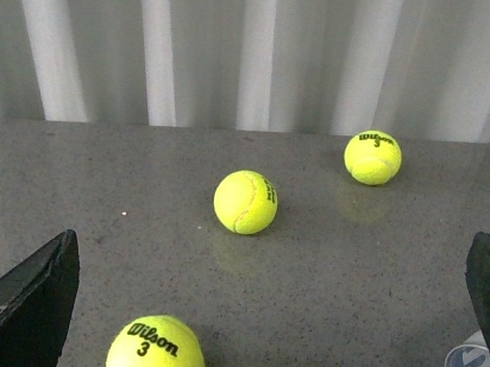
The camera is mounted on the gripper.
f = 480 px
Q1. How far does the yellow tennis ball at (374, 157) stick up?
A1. 6.2 cm

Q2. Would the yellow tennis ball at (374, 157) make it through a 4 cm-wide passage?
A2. no

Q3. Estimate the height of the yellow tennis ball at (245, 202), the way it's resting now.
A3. 6.3 cm

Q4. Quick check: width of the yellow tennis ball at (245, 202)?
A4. 6.4 cm

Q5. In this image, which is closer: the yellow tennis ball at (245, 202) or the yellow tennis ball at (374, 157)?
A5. the yellow tennis ball at (245, 202)

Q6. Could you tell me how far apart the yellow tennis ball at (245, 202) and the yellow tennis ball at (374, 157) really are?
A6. 19.3 cm

